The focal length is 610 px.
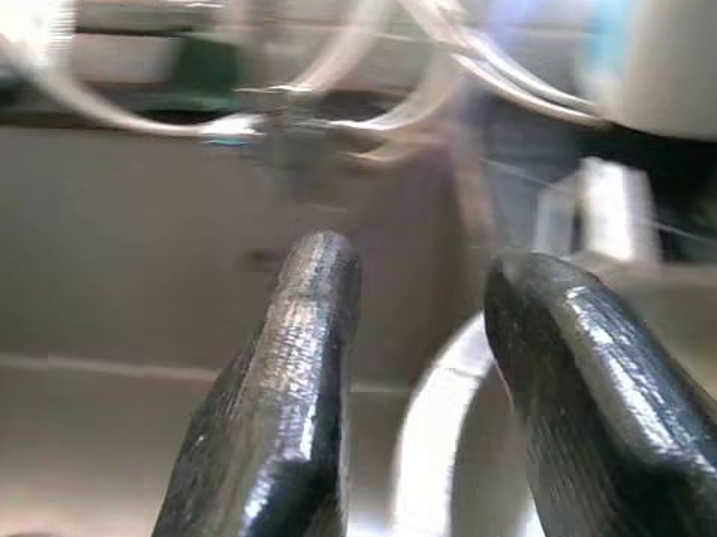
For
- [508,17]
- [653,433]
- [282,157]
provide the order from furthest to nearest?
[508,17] → [282,157] → [653,433]

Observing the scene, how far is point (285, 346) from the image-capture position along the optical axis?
0.217ft

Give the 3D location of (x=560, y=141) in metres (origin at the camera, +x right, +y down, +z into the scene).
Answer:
(0.114, -0.073, 0.342)

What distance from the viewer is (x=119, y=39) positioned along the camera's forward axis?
0.393 meters

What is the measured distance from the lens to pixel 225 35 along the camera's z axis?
0.396m

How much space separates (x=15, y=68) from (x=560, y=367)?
451mm

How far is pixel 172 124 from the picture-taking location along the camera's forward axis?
379mm

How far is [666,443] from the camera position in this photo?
59 millimetres

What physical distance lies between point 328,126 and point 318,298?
215mm

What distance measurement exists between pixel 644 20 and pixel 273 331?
275 millimetres

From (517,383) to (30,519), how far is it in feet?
1.472

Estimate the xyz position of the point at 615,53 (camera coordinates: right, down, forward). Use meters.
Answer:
(0.125, -0.105, 0.292)

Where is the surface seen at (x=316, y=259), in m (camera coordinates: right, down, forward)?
(-0.006, -0.001, 0.086)

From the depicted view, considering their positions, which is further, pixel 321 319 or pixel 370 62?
pixel 370 62

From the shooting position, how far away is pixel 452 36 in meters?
0.313

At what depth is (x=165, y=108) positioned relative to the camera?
1.268 feet

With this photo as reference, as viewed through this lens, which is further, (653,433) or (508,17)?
(508,17)

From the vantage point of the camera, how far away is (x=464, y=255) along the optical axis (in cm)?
29.1

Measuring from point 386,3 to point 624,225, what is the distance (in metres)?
0.213

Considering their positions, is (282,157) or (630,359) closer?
(630,359)

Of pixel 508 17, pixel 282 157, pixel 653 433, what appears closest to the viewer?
pixel 653 433

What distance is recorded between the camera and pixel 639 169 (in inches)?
12.12
